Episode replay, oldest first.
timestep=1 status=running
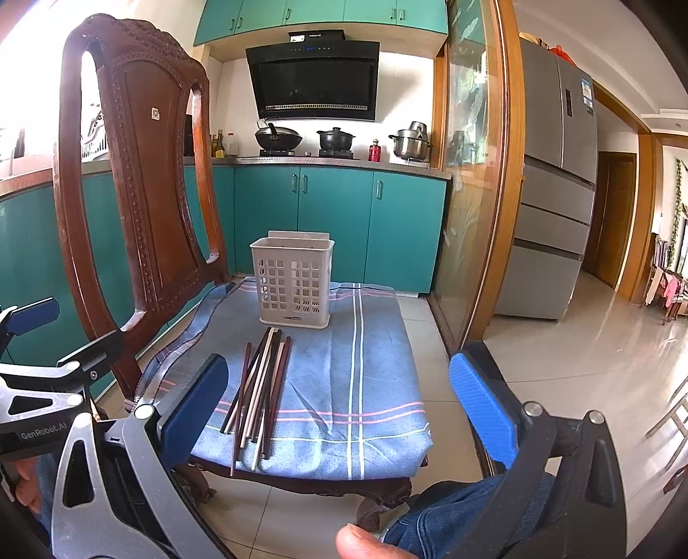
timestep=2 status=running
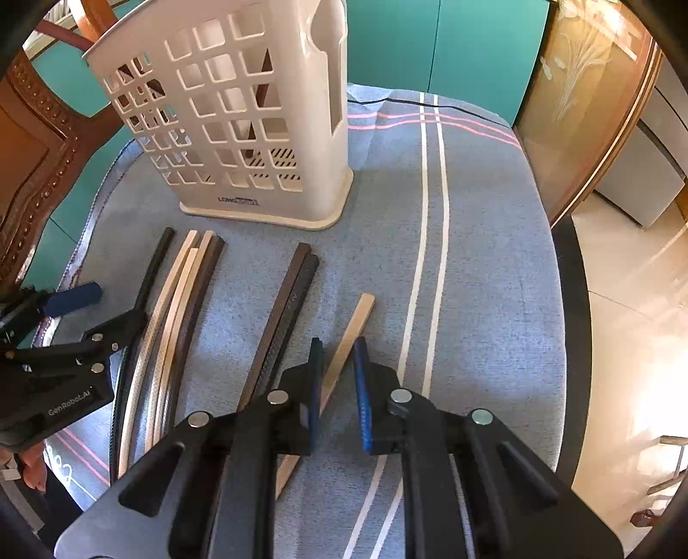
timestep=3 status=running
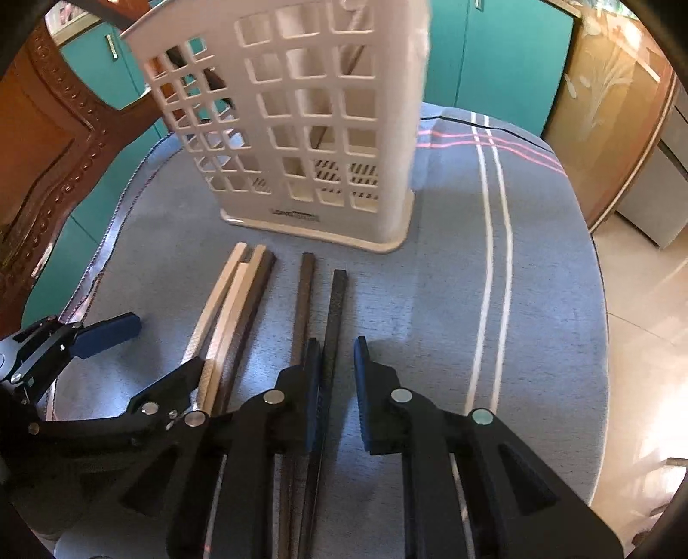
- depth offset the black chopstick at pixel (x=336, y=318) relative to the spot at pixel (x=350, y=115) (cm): 4.7
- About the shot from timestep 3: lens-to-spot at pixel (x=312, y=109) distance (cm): 9.0
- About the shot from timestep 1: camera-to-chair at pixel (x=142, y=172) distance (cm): 30.6
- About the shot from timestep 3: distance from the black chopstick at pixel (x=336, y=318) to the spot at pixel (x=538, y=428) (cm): 12.5
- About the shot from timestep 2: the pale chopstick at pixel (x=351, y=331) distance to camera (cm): 13.0
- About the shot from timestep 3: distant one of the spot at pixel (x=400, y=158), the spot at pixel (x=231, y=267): spot at pixel (x=231, y=267)
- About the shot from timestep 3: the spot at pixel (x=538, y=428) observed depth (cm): 9.0
